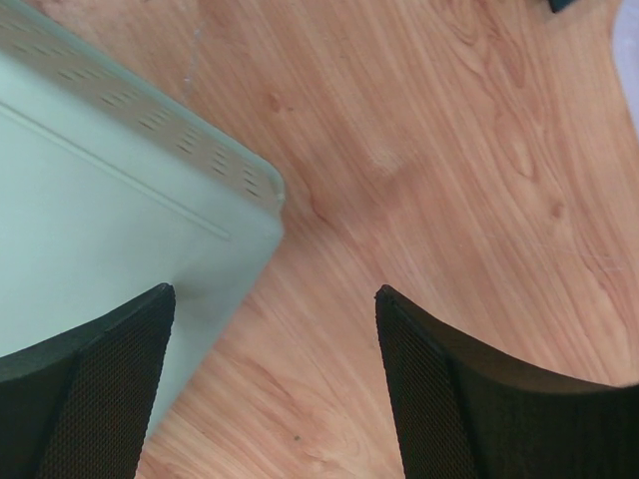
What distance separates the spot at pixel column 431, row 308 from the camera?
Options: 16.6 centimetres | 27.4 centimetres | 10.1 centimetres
27.4 centimetres
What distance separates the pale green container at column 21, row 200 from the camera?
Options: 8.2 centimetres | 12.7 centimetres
12.7 centimetres
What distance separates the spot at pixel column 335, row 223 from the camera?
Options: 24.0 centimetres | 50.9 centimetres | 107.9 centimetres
24.0 centimetres
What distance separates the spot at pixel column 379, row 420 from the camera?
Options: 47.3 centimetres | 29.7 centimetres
29.7 centimetres
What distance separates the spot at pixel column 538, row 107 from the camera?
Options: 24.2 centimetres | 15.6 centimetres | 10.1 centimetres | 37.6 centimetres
24.2 centimetres
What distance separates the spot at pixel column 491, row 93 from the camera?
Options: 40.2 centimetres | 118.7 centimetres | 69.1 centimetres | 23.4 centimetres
23.4 centimetres
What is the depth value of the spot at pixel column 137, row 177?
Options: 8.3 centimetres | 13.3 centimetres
13.3 centimetres
